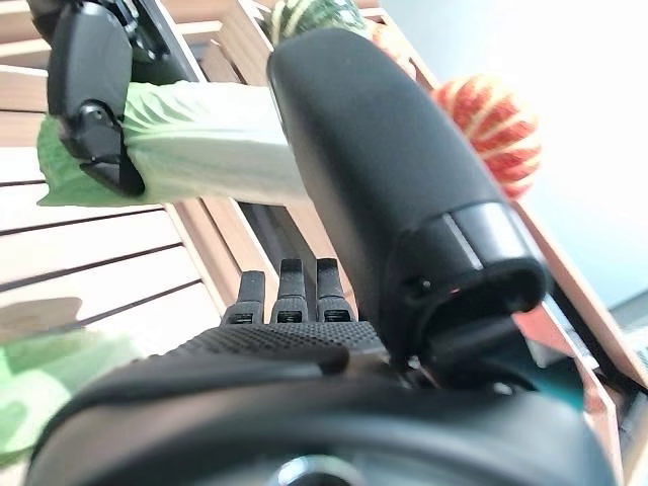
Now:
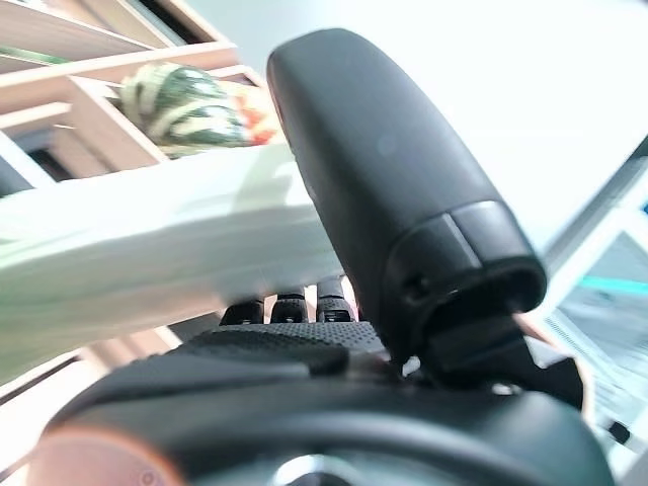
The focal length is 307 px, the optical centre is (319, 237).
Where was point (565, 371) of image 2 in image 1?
on the gripper
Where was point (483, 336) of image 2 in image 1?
on the gripper
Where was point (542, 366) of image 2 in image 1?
on the gripper
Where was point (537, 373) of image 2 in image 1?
on the gripper
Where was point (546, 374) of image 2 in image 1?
on the gripper
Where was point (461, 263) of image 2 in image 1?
on the gripper
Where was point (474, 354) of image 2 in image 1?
on the gripper
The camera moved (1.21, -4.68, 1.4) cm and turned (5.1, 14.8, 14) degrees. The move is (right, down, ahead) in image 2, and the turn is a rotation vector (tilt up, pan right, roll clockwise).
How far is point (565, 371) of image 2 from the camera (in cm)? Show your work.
Match in image 1: it moves with the camera, so can't triangulate
Depth ≈ 5.5 cm
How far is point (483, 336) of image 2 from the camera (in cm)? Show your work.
Match in image 1: it moves with the camera, so can't triangulate
Depth ≈ 5.6 cm
